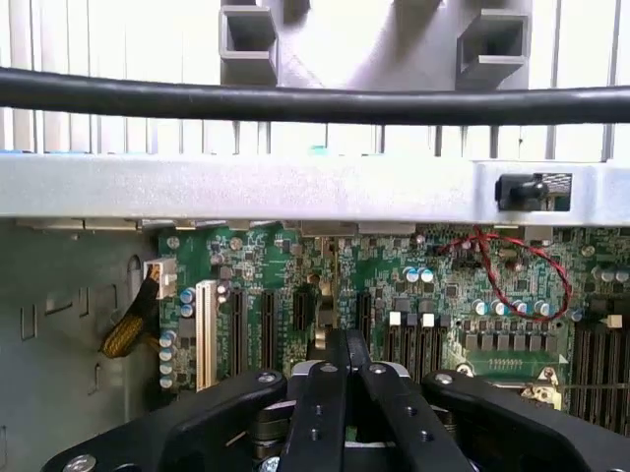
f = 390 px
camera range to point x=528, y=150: 267 mm
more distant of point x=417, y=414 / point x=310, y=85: point x=310, y=85
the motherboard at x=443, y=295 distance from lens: 253 mm
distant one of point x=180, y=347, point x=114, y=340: point x=180, y=347
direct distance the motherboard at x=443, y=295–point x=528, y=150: 118 mm
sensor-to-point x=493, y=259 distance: 250 mm
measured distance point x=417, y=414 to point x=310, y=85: 229 mm
